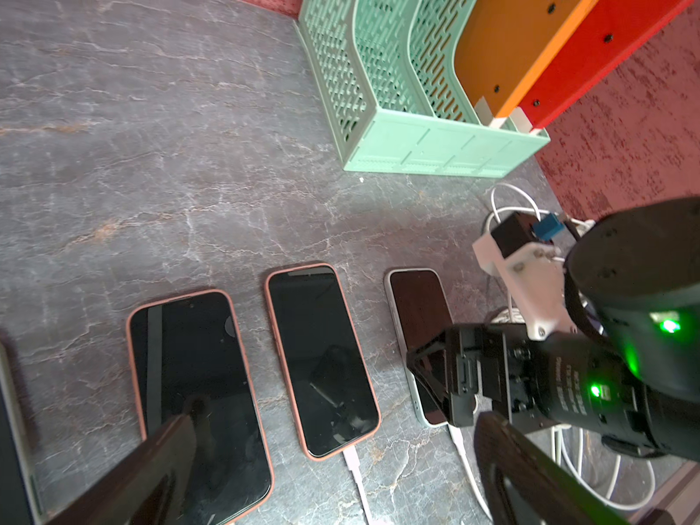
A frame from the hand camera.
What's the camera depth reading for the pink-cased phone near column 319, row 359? about 26.2 cm
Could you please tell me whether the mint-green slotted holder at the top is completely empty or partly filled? Partly filled
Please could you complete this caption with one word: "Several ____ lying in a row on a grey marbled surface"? Phones
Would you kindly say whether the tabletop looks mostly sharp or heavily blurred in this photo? Mostly sharp
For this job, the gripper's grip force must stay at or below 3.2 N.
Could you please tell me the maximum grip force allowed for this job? 3.2 N
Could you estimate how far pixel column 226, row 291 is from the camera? about 25.3 cm
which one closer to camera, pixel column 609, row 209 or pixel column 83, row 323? pixel column 83, row 323
